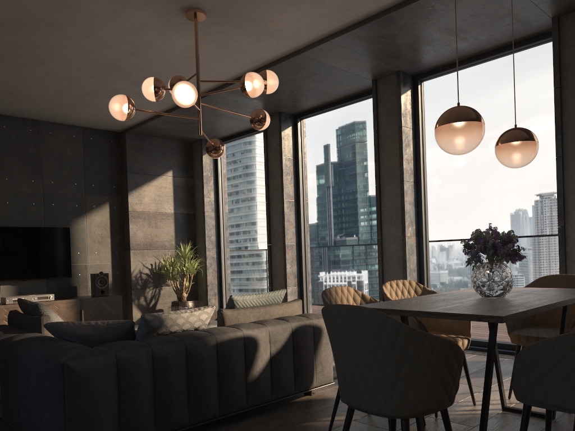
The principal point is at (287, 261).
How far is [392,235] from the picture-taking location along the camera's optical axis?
557 centimetres

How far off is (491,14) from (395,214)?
2.13 m

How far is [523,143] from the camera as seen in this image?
284cm

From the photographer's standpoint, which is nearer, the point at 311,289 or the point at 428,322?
the point at 428,322

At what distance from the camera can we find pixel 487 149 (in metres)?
5.02

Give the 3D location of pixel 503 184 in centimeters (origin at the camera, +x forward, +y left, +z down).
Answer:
(492, -214, -75)

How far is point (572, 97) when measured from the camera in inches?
166

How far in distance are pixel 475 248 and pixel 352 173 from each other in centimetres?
364

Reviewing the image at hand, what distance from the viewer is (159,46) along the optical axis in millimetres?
4689

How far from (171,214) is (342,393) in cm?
651

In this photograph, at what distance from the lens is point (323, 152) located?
21.7 feet

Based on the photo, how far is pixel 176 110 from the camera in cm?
656

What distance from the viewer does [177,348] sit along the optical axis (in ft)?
9.17

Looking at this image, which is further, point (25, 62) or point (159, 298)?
point (159, 298)

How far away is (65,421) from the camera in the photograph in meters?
2.38

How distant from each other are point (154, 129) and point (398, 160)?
3.91m

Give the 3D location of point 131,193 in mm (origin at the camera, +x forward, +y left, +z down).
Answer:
(7641, 2410, -1034)

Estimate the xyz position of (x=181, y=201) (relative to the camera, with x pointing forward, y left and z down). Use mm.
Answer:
(8256, 1762, -995)

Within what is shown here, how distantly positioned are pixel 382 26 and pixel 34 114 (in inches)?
190

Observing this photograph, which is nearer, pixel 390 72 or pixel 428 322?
pixel 428 322

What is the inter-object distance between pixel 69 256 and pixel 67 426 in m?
5.22

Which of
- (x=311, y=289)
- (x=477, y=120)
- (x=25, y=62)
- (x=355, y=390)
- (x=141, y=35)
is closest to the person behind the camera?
(x=355, y=390)

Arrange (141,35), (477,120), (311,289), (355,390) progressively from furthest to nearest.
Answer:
(311,289)
(141,35)
(477,120)
(355,390)
